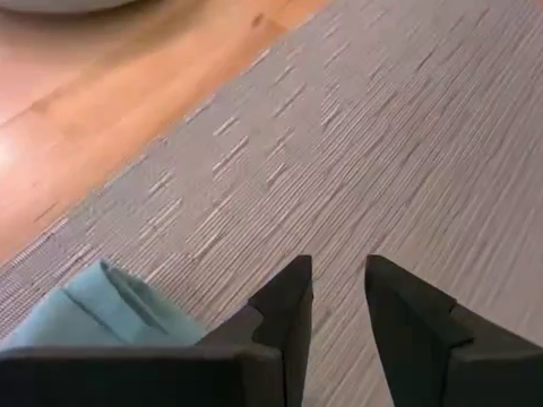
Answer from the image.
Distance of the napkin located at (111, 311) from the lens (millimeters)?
152

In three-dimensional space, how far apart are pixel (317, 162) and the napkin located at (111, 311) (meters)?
0.131

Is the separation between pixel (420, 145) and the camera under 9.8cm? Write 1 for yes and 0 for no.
0

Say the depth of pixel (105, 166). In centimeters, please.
21.3

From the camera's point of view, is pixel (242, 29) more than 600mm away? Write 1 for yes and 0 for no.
0

